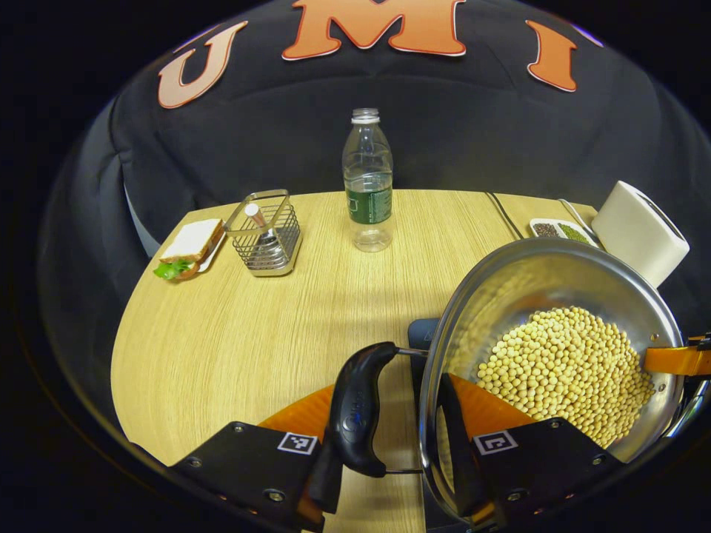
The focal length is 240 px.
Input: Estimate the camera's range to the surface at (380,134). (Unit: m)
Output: 0.217 m, roughly.
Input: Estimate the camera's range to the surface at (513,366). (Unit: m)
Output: 0.141 m, roughly.
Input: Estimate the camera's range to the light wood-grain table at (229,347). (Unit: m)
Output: 0.234 m, roughly.
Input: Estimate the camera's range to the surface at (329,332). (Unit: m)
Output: 0.240 m, roughly.
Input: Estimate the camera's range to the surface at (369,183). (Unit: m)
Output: 0.245 m, roughly.
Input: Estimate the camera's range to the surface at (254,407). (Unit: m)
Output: 0.183 m, roughly.
